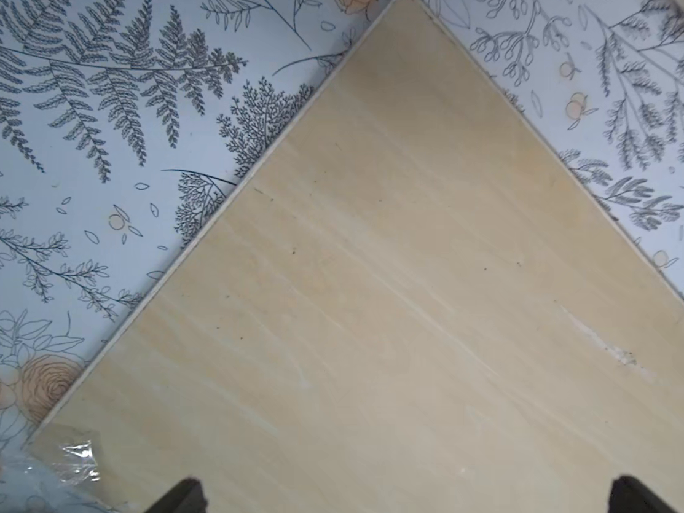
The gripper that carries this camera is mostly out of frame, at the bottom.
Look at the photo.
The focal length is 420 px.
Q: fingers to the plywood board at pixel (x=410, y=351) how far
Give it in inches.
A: About 5.8 inches.
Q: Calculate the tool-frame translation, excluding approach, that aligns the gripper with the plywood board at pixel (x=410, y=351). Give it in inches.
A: Right: 0.2 inches / down: 2.6 inches.
